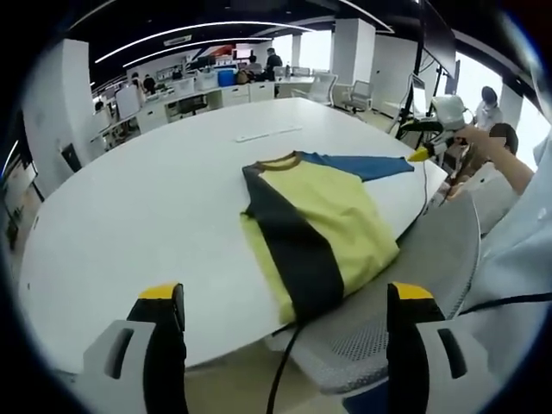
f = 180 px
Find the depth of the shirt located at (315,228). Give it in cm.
Somewhere near 34.5 cm.

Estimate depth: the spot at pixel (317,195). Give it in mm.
414 mm, roughly.

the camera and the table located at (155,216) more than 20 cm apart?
Yes.

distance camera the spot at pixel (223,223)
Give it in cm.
Somewhere near 35.3 cm.

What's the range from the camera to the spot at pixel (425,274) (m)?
The camera is 0.268 m from the spot at pixel (425,274).

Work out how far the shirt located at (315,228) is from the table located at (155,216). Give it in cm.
Approximately 36.8 cm.

